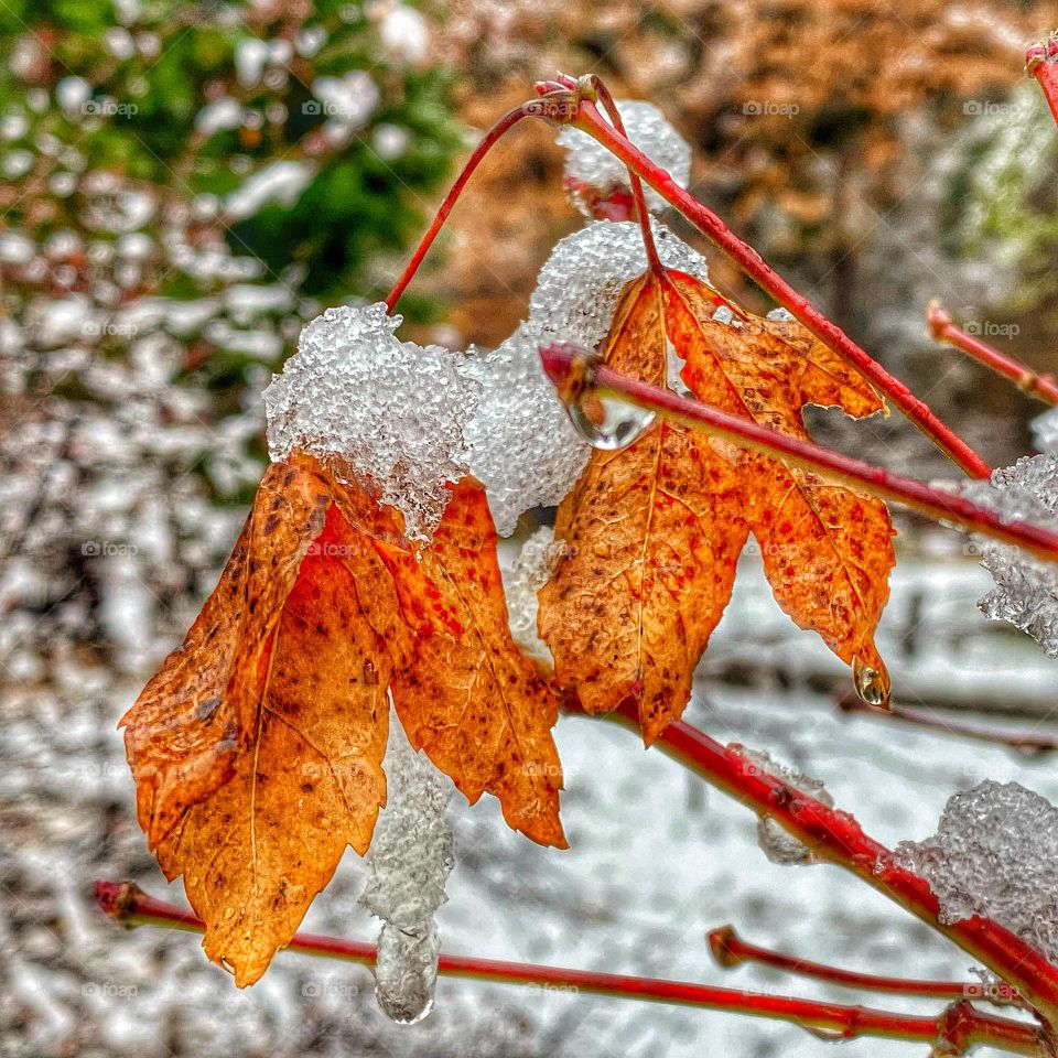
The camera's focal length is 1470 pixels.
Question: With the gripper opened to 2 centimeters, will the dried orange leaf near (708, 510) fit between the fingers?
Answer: No

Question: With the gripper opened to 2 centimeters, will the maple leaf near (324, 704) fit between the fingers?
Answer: No

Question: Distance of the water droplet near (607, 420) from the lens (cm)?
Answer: 14.5

